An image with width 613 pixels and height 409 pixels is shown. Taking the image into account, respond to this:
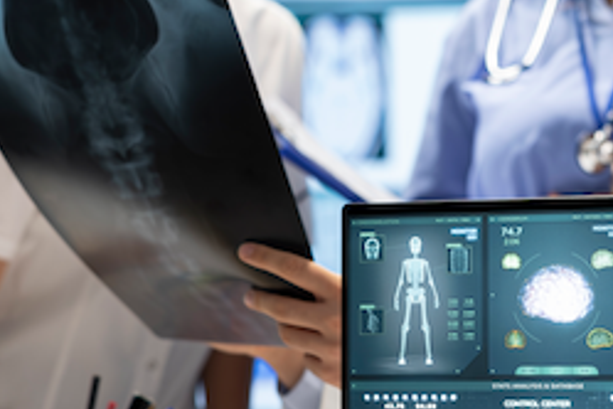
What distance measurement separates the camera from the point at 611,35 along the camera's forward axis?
2037mm

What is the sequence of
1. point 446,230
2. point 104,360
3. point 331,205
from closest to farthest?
point 446,230
point 104,360
point 331,205

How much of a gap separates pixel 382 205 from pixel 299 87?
848 millimetres

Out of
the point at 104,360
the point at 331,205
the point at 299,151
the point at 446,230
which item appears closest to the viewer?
the point at 446,230

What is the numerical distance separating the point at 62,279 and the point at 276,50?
16.5 inches

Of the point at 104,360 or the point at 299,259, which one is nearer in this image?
the point at 299,259

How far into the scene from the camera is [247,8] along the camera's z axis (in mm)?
1934

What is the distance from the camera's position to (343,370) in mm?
1154

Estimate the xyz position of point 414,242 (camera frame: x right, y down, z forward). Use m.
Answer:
(0.09, 0.03, 1.14)

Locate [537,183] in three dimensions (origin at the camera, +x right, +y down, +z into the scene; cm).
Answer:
(33, -3, 202)

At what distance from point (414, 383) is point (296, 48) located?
0.90 metres

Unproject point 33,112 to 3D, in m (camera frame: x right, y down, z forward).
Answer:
(-0.27, -0.09, 1.39)

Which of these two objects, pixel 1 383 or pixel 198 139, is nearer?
pixel 198 139

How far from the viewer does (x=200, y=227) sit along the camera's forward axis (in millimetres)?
1313

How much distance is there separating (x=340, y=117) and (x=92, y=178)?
177cm

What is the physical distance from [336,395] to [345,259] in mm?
334

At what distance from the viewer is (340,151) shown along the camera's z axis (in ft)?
10.4

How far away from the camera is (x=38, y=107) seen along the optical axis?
138cm

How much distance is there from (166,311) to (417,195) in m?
0.78

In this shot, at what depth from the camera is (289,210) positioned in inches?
48.3

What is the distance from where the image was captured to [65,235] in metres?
1.52

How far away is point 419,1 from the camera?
3120mm

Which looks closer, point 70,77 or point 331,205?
point 70,77
